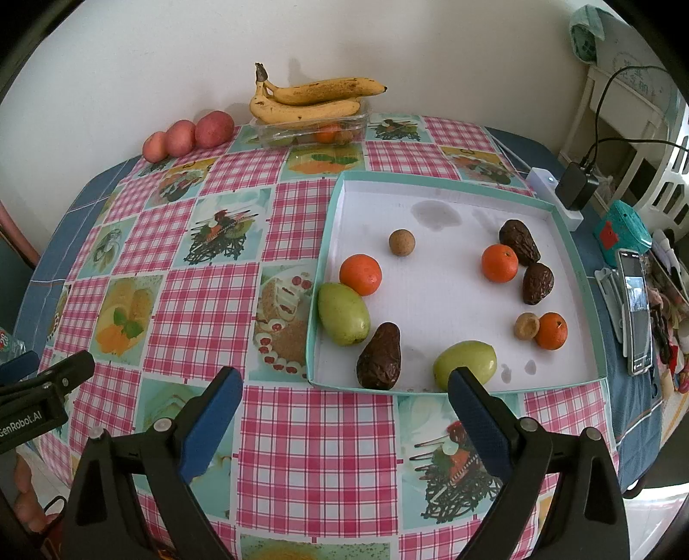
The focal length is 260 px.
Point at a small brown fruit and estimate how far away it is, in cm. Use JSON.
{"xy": [403, 241], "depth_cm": 23.4}
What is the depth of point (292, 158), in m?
0.345
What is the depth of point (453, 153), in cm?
35.7
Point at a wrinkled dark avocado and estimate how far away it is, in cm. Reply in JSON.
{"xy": [379, 362], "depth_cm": 17.8}
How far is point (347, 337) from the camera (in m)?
0.189
